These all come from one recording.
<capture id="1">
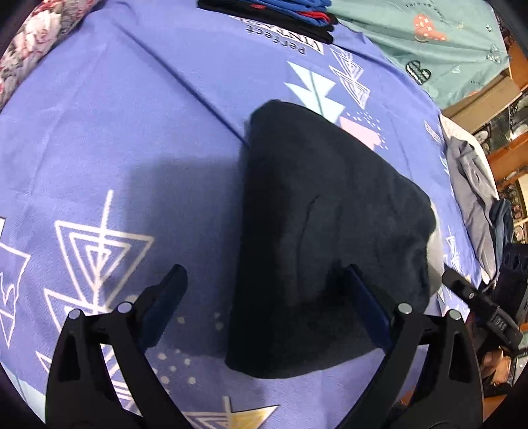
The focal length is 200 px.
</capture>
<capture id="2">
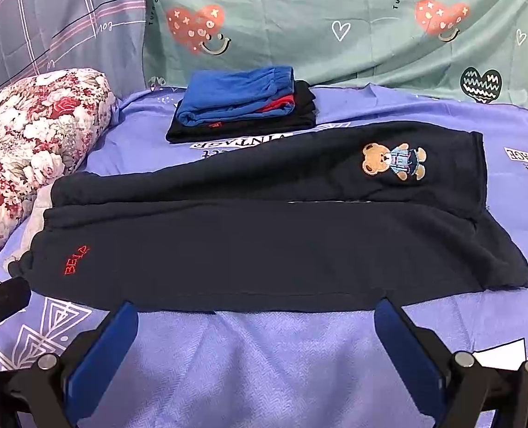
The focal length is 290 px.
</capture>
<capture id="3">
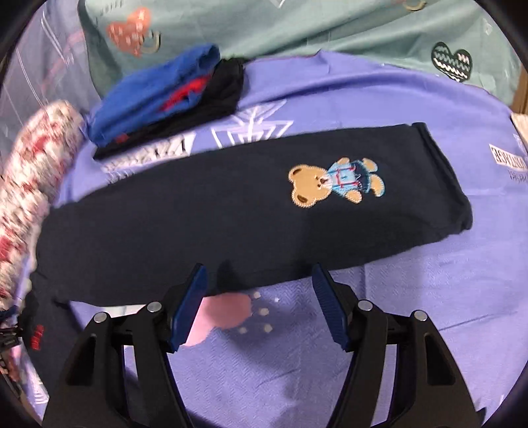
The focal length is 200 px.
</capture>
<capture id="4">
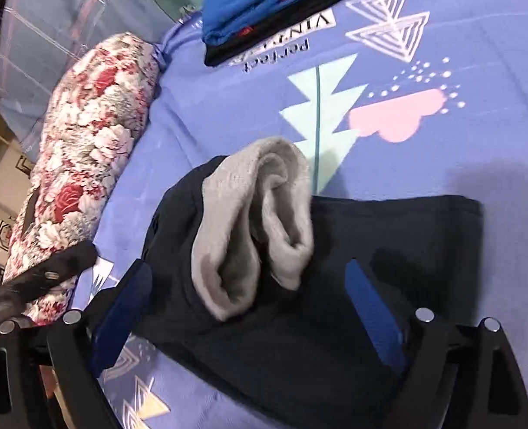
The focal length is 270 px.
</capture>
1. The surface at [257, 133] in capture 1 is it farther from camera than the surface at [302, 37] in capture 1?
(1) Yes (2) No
2
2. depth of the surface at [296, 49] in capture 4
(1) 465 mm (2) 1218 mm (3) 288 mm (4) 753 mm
3
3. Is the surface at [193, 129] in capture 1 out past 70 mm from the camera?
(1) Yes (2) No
1
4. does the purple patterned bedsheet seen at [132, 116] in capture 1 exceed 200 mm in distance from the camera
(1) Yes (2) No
2
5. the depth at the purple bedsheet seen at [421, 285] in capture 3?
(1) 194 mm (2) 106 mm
2
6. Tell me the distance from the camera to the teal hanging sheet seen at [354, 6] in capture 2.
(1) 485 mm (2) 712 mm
1
